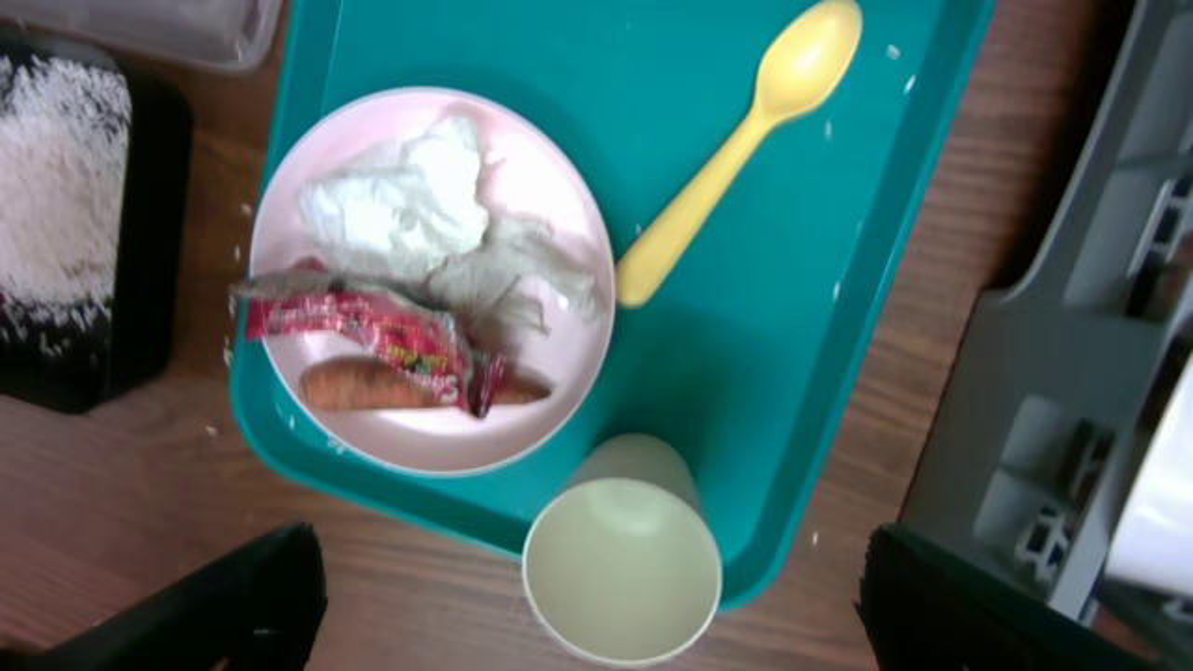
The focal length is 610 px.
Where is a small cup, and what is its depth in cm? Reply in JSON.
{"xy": [621, 558], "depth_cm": 25.1}
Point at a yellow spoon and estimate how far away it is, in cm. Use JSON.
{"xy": [748, 138], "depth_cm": 26.6}
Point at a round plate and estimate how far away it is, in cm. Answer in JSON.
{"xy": [383, 433], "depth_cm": 31.8}
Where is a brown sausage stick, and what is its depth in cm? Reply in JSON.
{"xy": [364, 388], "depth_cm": 29.7}
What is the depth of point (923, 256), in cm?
27.4
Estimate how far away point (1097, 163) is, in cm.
22.0
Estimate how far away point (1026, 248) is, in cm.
26.7
